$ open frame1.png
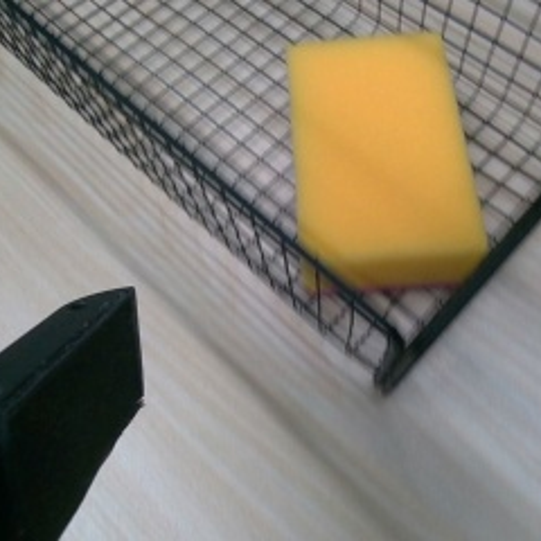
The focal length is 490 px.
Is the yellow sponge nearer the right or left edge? right
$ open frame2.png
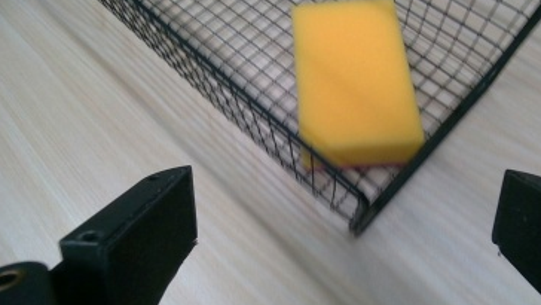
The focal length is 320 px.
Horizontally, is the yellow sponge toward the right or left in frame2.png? right
